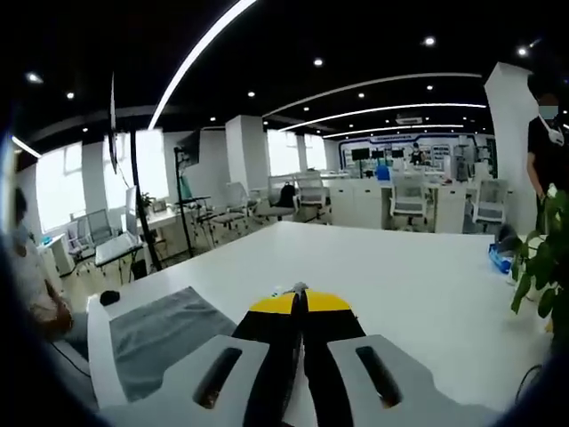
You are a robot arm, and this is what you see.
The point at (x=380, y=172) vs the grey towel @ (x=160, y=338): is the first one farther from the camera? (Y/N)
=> Y
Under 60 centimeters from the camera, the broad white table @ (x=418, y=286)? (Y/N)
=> Y
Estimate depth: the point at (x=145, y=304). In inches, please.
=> 15.4
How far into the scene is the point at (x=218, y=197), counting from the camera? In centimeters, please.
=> 483.7
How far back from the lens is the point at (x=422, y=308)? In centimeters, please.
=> 31.3
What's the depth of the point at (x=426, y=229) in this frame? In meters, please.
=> 2.226
